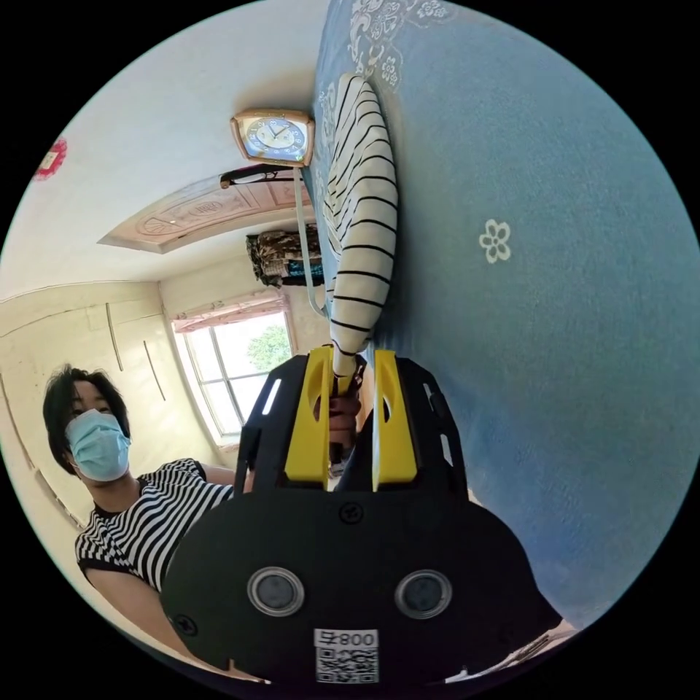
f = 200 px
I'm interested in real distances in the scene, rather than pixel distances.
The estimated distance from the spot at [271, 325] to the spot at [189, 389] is 2.36 metres.
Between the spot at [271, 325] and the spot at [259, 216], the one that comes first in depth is the spot at [259, 216].
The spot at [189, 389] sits 3.51 metres from the camera.
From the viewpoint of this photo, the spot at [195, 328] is 3.13 metres away.
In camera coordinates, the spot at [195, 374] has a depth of 3.68 metres.
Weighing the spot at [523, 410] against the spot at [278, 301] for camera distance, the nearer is the spot at [523, 410].
